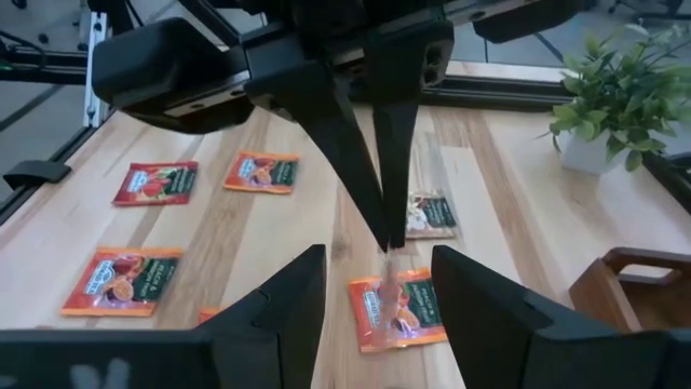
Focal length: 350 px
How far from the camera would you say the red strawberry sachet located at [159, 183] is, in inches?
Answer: 15.2in
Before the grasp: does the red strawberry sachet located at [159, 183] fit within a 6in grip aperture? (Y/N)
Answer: Y
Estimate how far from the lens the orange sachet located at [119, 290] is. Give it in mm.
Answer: 289mm
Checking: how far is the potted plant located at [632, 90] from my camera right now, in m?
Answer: 0.350m
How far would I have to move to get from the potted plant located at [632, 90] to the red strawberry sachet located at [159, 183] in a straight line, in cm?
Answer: 50.5cm
